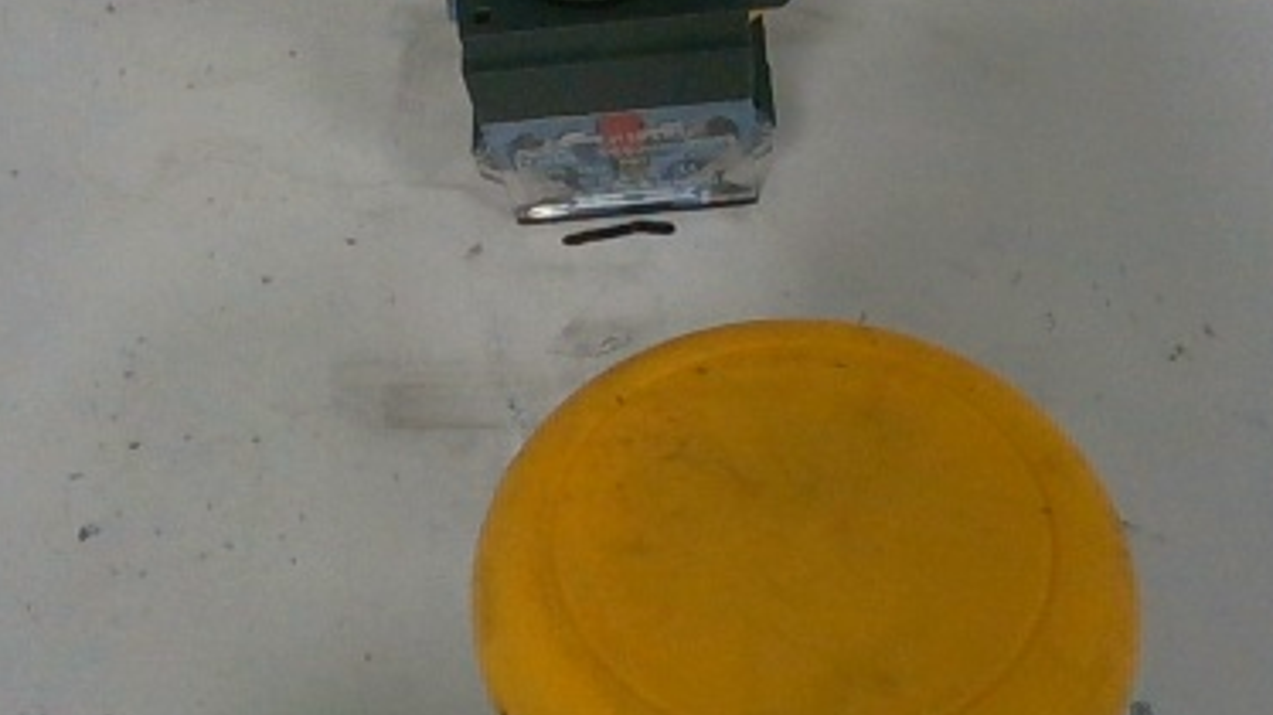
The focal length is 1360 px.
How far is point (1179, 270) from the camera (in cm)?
16.6
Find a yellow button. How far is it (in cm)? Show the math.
Pixel: (808, 604)
Edge pixels: (478, 611), (1135, 611)
Size in pixels = 1135 − 478 = 657 px
True size ≈ 3.6 cm
Depth = focal length × true size ÷ size in pixels = 1360 × 3.6 ÷ 657 = 7.5 cm
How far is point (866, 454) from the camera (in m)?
0.076
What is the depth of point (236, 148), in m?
0.188
